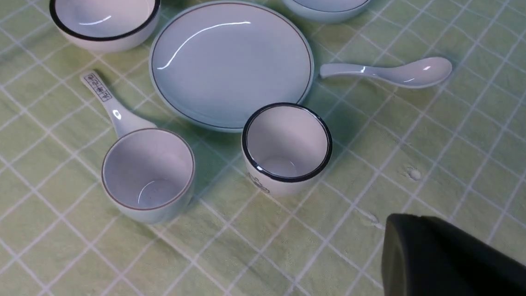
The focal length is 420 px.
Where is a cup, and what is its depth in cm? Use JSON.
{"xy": [286, 133], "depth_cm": 39.1}
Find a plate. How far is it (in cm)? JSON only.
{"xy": [232, 60], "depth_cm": 48.0}
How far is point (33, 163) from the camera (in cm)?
40.4
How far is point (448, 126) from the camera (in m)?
0.47
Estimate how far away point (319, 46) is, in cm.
50.9
